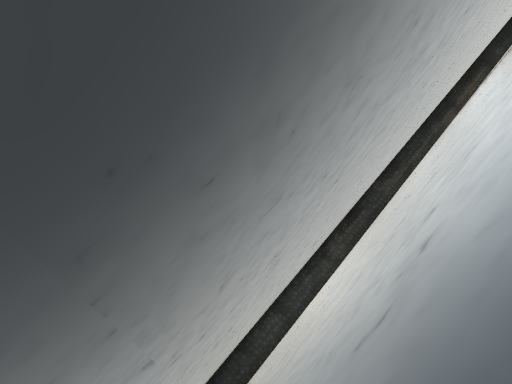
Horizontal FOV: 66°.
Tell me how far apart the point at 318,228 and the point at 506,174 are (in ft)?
2.77

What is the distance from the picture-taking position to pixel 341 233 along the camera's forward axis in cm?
184.9

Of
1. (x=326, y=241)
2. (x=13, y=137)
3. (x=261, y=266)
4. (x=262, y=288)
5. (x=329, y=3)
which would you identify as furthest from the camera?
(x=326, y=241)

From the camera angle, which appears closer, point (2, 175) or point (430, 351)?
point (2, 175)

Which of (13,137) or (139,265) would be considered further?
(139,265)

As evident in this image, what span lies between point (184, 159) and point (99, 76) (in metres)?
0.07

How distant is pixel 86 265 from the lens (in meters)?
0.17

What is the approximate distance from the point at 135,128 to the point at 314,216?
0.66m

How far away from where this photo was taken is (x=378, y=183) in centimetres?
200.8

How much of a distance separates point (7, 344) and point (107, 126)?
10.2 cm

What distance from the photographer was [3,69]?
0.270 ft

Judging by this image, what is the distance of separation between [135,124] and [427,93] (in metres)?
1.10

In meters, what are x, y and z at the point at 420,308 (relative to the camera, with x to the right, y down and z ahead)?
(0.075, 0.053, 0.178)

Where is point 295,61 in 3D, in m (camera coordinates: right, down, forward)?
(0.020, -0.067, 0.203)

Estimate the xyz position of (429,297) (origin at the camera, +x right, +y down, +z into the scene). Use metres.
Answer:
(0.079, 0.048, 0.178)

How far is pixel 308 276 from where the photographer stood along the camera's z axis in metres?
1.73

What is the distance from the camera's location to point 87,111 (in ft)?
0.36

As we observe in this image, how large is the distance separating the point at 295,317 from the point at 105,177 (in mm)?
1608

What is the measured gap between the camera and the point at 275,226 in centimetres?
48.0

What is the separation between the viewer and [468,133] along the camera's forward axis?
63.0 cm

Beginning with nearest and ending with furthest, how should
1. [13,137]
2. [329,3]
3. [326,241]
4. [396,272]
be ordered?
[13,137]
[329,3]
[396,272]
[326,241]

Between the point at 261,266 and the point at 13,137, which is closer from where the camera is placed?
the point at 13,137

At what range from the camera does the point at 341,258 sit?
1788 mm
